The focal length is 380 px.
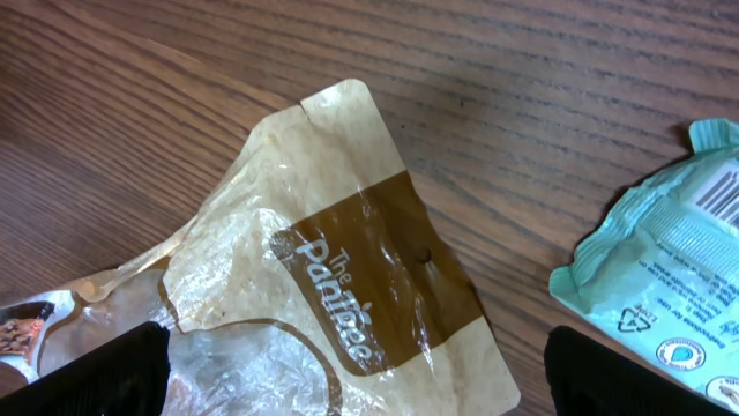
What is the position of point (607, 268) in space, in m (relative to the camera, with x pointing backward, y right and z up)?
(-0.132, 0.086, -0.022)

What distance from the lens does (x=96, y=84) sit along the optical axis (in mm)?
186

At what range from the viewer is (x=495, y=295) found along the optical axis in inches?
6.15

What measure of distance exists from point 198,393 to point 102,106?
0.148 meters

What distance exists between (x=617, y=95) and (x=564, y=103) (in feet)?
0.059

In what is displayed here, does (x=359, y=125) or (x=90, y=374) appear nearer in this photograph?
(x=90, y=374)

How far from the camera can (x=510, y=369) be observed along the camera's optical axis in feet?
0.523

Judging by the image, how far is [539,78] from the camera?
0.141 metres

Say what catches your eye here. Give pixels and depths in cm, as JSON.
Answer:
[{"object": "packet", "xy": [664, 276], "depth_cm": 12.0}, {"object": "bag", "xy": [346, 244], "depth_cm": 14.5}]

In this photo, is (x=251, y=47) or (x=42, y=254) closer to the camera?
(x=251, y=47)

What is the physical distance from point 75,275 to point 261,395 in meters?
0.132

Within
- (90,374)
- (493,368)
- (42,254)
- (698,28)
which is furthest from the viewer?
(42,254)

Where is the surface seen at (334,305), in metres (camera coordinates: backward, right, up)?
(-0.148, -0.013, -0.039)

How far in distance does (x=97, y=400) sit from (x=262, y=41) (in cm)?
14.4

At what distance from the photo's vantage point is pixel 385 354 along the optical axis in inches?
5.91

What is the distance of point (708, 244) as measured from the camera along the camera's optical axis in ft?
0.375

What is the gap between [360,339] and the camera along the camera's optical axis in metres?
0.150

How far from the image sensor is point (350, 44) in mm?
155
